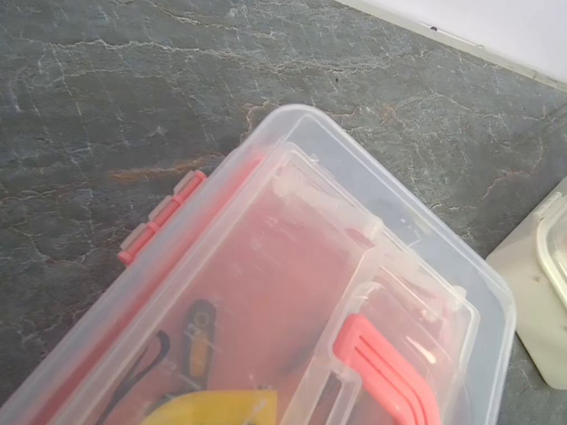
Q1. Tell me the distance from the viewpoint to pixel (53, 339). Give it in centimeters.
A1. That's 20.9 cm.

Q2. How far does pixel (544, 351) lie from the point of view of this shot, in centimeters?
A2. The depth is 29.4 cm.

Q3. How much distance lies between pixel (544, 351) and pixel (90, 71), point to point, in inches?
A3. That's roughly 15.7 in.

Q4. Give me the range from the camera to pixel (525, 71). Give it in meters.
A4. Looks like 0.509 m.

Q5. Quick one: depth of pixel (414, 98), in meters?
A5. Roughly 0.381 m.

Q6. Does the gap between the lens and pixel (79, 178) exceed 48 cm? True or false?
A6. false

